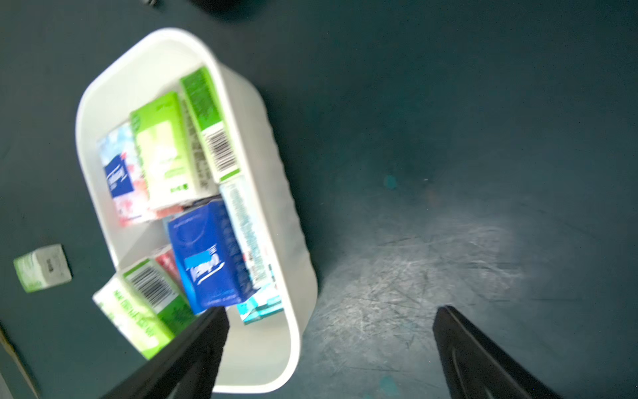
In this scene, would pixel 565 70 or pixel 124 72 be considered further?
pixel 124 72

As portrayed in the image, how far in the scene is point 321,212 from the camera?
201 millimetres

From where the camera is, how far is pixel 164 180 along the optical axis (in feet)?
0.556

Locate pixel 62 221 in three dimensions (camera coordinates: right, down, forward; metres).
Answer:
(-0.390, 0.035, 0.335)

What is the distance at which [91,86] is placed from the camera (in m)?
0.182

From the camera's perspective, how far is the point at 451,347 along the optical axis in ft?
0.289

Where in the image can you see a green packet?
(43,267)

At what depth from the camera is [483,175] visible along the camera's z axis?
15.9cm

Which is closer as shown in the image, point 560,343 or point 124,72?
point 560,343

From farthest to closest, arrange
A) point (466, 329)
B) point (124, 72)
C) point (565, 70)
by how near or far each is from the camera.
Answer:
1. point (124, 72)
2. point (565, 70)
3. point (466, 329)

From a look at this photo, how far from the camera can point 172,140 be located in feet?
0.541

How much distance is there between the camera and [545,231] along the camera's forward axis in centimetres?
15.1

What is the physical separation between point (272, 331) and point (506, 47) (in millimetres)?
260

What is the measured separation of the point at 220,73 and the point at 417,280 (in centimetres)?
19.8

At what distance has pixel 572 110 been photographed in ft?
0.458

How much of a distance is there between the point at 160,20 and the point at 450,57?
28.3 centimetres

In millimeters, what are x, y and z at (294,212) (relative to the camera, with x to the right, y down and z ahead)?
(-23, 13, 192)

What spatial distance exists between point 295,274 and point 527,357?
0.178 metres
